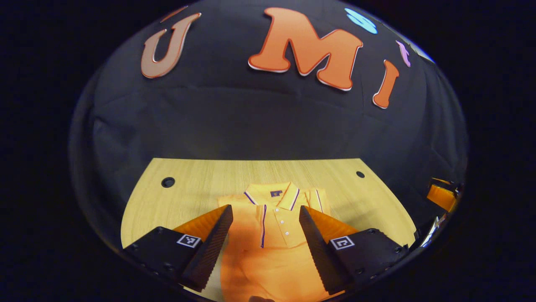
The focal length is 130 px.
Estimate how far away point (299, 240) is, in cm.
24.6
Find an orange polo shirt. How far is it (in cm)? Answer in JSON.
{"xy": [259, 246], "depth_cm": 24.1}
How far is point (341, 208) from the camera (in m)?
0.355
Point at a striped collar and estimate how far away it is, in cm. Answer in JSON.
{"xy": [276, 194], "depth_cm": 37.3}
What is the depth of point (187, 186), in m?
0.375
